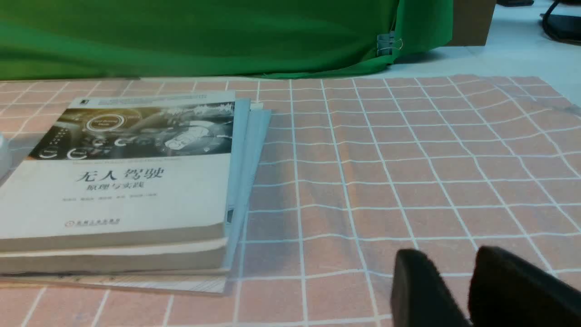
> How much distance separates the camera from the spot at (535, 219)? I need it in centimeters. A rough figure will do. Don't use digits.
thirty-two centimetres
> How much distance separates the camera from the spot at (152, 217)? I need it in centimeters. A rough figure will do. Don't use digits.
twenty-nine centimetres
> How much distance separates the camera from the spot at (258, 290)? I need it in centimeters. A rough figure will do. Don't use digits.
twenty-eight centimetres
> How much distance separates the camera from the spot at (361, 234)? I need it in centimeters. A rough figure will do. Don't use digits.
thirty-two centimetres
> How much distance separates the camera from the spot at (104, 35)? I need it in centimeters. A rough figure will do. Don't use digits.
fifty-five centimetres
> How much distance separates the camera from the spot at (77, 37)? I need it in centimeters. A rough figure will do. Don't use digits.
fifty-five centimetres
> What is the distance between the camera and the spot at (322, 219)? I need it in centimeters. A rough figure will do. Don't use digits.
thirty-three centimetres
